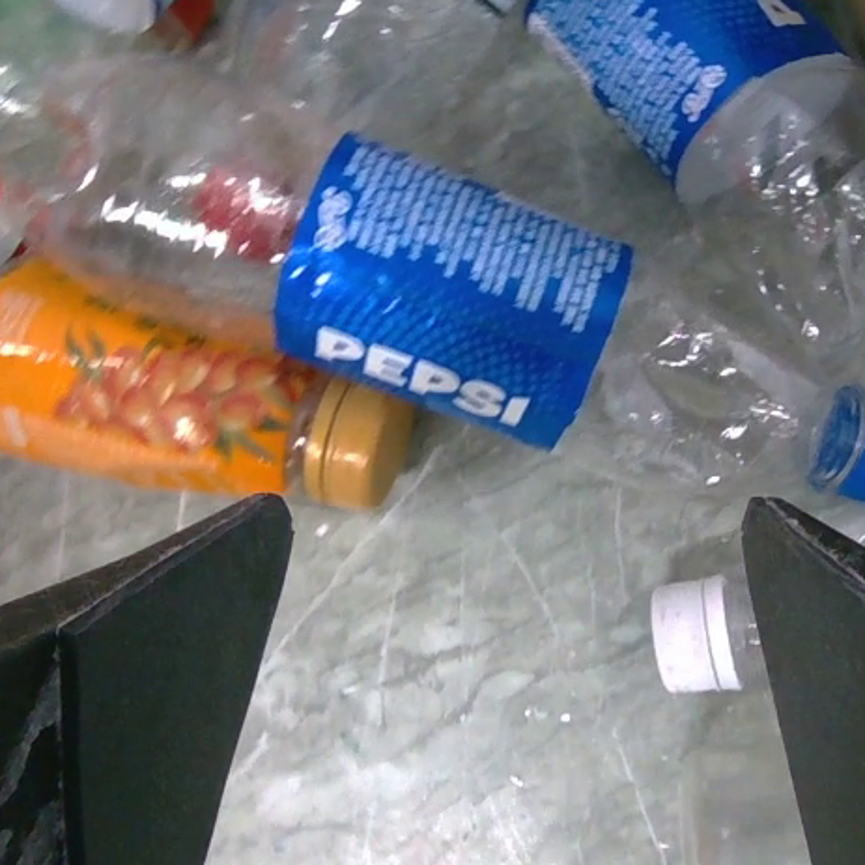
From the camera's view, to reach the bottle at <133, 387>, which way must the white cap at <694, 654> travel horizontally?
left
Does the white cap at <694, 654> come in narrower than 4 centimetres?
yep
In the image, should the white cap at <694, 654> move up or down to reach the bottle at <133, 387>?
up
